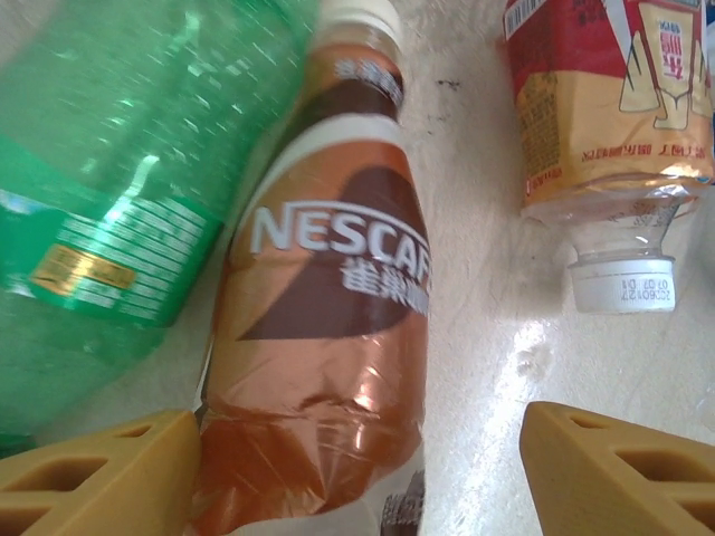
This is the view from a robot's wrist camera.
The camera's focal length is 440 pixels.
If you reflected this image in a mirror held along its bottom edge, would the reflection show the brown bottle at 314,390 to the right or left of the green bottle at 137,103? Right
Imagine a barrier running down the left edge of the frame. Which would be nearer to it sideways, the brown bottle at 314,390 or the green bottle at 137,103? The green bottle
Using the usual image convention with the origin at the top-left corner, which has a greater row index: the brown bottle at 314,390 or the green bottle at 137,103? The brown bottle
